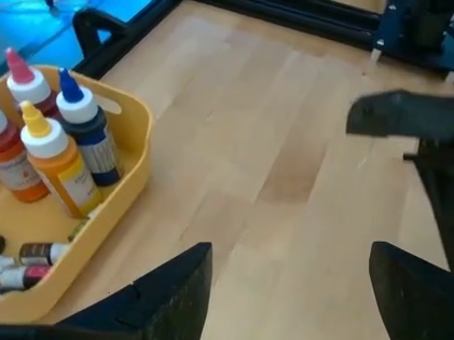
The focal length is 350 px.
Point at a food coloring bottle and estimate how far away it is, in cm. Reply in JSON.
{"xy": [55, 157], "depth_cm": 25.3}
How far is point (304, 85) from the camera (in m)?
0.450
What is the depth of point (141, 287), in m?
0.072
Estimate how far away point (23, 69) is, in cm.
26.6
